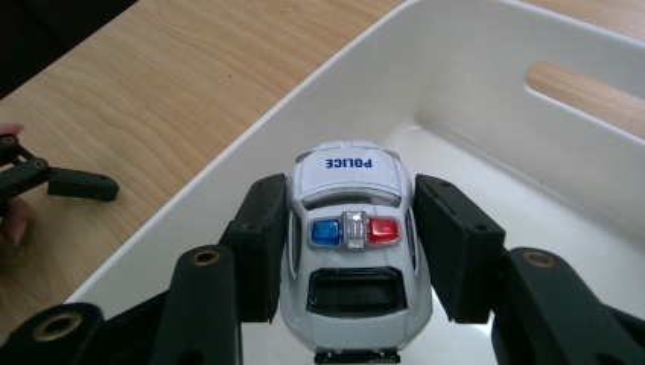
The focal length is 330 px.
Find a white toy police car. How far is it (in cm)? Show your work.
Pixel: (355, 286)
Endpoints: (286, 247), (420, 247)
Size in pixels = 420 − 286 = 134 px
Real size ≈ 3.6 cm
Depth = focal length × real size / size in pixels = 330 × 3.6 / 134 = 8.9 cm
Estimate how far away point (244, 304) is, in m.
0.08
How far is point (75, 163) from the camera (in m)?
0.27
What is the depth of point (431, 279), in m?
0.09
